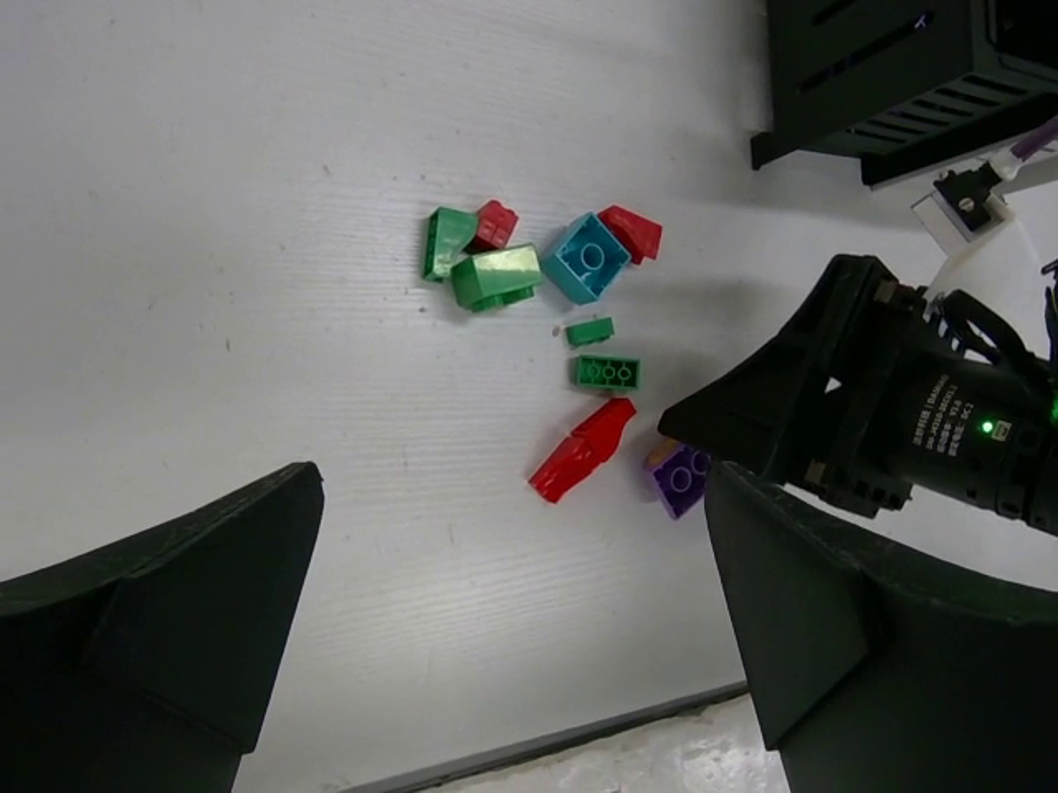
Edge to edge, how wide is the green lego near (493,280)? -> 0.024 metres
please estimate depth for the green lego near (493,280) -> 0.286 metres
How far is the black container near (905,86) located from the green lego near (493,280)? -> 0.216 metres
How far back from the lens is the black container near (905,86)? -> 0.302 metres
